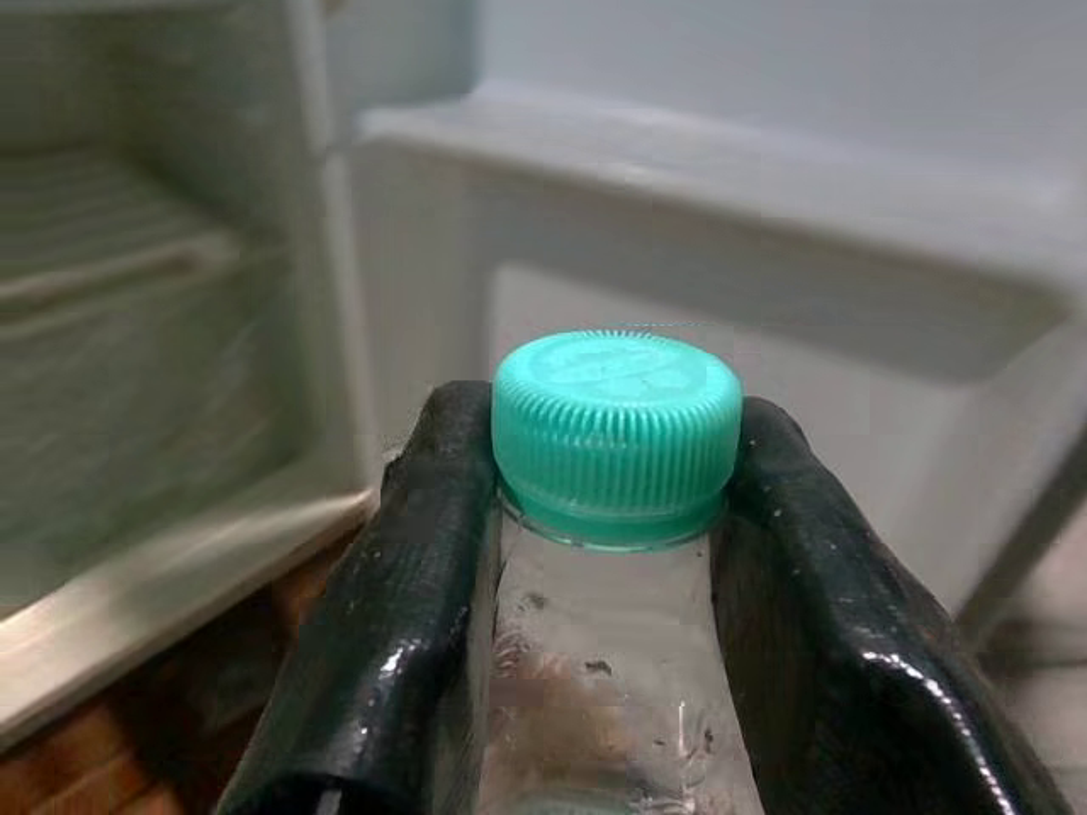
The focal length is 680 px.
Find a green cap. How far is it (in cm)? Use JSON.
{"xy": [613, 423], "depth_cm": 7.1}
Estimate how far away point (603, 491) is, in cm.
7.3
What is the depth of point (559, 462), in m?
0.073
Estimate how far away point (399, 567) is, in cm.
6.1
